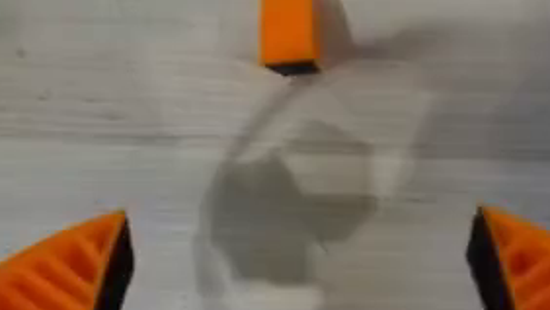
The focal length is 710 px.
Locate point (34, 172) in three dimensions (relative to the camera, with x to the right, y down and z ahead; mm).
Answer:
(-122, 9, 364)

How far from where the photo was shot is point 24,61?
36.0cm

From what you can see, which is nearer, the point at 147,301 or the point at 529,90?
the point at 529,90

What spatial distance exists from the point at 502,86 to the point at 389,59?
55 millimetres

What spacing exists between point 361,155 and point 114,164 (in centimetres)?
12.4

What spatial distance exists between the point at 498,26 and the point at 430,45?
0.033m

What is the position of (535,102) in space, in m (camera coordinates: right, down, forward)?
(0.124, -0.025, 0.339)

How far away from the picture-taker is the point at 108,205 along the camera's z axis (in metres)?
0.359

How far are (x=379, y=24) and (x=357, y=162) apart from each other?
0.067 metres

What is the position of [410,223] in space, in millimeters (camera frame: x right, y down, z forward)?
(67, 34, 348)

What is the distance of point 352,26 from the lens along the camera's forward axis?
344 mm

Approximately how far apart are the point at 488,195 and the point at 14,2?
25.0 centimetres

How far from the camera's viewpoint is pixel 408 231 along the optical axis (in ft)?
1.142

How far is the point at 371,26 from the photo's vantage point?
1.127 ft

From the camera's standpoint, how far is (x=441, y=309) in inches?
13.74

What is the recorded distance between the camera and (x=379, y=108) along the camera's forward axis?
346mm

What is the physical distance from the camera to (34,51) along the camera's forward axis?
360mm

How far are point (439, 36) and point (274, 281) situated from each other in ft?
0.474

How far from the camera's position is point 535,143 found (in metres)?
0.340
